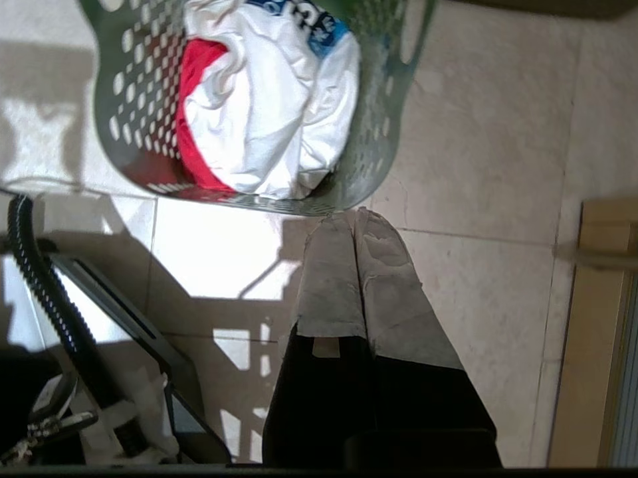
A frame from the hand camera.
Question: the depth at point (1,84) in centimeters? Digits only.
Answer: 63

Question: So how far away from us is point (580,389) in this picture in centimeters? Digits only.
Answer: 72

Question: Check which of point (517,212) and point (205,127) is farther from the camera.
Answer: point (517,212)

Question: Is the gap between the camera and point (329,64) smaller than 39 cm? Answer yes or no.
Answer: no

Question: What distance separates point (34,34) from the camera in centimeters? Digits only.
Answer: 63

Question: What distance separates point (339,70) from the camera in centimeters? Digits only.
Answer: 58

